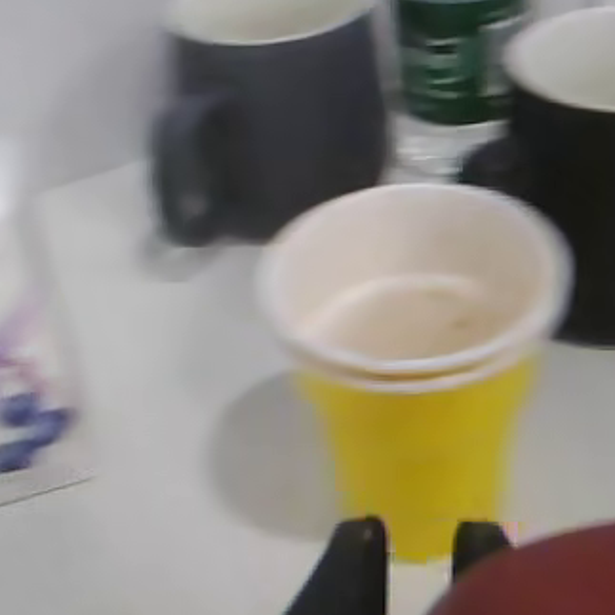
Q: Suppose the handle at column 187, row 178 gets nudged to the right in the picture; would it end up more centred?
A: Yes.
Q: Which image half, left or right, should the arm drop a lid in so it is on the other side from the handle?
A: Right.
